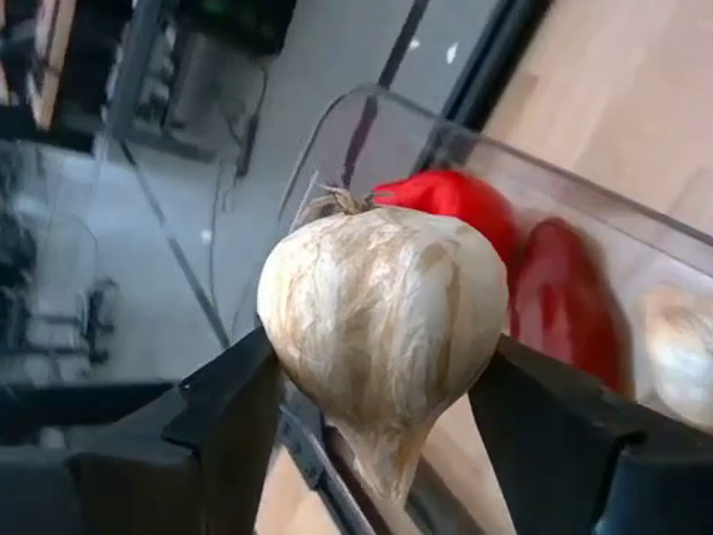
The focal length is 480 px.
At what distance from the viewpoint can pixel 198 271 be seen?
253.4cm

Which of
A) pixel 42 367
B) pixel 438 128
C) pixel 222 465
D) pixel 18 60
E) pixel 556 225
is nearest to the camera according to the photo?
pixel 222 465

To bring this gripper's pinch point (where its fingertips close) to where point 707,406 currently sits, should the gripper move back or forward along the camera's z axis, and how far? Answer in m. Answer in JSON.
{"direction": "forward", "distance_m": 0.063}

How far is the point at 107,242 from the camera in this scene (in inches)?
152.35

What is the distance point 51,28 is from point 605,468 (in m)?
2.43

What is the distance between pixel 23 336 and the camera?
11.431ft

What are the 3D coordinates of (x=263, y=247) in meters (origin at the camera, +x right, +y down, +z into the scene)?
(-0.407, -0.087, 2.082)

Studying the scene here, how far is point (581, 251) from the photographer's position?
231 mm

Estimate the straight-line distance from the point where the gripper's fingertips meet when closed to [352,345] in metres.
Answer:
0.03

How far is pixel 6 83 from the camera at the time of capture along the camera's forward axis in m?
2.70

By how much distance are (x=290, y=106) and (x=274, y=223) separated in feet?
1.69

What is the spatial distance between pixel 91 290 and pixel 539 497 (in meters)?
4.43

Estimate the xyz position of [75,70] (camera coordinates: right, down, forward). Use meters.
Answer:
(-1.267, -0.887, 2.087)

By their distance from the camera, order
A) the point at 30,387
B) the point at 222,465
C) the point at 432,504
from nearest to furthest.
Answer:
the point at 222,465 < the point at 432,504 < the point at 30,387

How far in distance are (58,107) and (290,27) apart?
3.624 ft

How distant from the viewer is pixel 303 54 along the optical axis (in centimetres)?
204.4

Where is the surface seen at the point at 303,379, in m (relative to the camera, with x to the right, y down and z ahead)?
(-0.010, 0.020, 0.087)

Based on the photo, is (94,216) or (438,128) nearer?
(438,128)

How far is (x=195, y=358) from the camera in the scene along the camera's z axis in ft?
8.01

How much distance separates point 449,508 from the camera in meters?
0.28

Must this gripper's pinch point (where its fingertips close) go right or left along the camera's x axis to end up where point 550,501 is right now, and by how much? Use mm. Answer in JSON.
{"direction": "right", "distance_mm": 26}

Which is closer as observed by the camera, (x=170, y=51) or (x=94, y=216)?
(x=170, y=51)

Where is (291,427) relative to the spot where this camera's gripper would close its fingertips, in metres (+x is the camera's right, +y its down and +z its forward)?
(-0.054, 0.102, 0.256)

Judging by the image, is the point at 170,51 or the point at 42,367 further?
the point at 42,367

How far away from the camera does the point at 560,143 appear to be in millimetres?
263

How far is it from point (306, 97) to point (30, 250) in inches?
127.53

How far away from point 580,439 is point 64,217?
15.780 feet
